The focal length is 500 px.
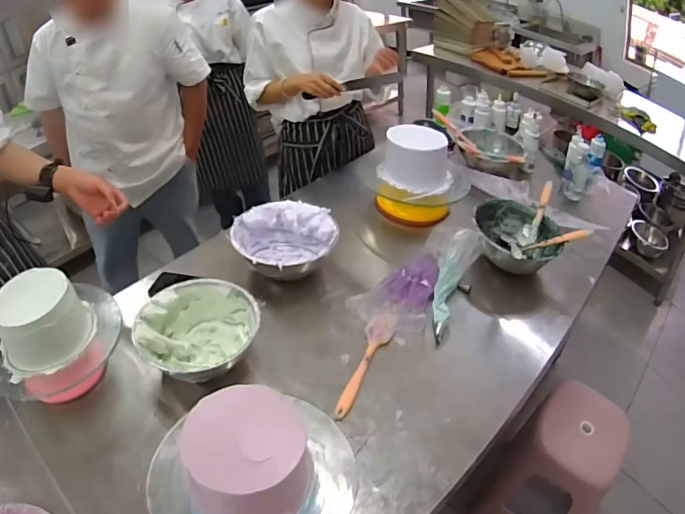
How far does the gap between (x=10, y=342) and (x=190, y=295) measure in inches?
14.23

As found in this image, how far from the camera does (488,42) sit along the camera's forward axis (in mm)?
2602

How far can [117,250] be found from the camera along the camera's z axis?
1717 mm

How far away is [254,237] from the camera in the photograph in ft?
3.736

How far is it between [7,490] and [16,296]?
0.351 m

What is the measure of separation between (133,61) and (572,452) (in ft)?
5.615

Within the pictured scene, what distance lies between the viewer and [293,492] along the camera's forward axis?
0.613 m

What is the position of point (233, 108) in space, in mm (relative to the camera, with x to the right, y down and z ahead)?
(-461, -687, 2192)

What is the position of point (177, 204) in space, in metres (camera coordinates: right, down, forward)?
(-0.580, -0.196, 1.721)

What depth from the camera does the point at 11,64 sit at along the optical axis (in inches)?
112.18

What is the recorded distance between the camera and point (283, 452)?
55.3 cm

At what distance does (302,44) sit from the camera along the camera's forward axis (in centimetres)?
133.2

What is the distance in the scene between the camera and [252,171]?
2.451 meters

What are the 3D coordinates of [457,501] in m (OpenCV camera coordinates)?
(0.410, 0.738, 1.436)

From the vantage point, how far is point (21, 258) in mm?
1048

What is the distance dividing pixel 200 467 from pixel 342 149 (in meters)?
1.168
